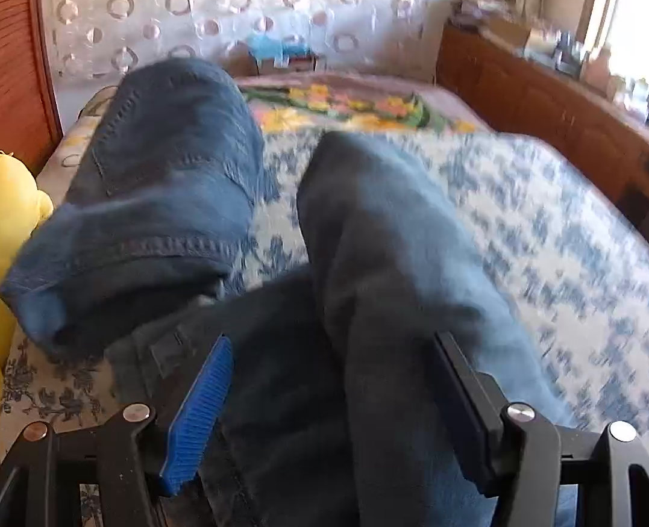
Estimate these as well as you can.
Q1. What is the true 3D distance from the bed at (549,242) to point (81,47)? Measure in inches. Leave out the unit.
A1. 80.5

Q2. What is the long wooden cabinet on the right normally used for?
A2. Storing household things

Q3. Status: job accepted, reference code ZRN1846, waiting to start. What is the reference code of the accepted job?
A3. ZRN1846

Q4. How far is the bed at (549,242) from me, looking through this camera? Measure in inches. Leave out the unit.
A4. 12.6

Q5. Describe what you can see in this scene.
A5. Blue and dark denim clothes are lying on a bed with a pale, blue-patterned floral cover, and part of something yellow shows at the left edge. Two black gripper fingers reach in from the bottom of the view. Behind the bed are a patterned curtain or wall covering and a long wooden cabinet with assorted items on top.

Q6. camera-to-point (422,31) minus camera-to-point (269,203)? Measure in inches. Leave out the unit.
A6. 57.4

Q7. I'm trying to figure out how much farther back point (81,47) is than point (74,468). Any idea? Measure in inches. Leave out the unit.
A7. 49.8

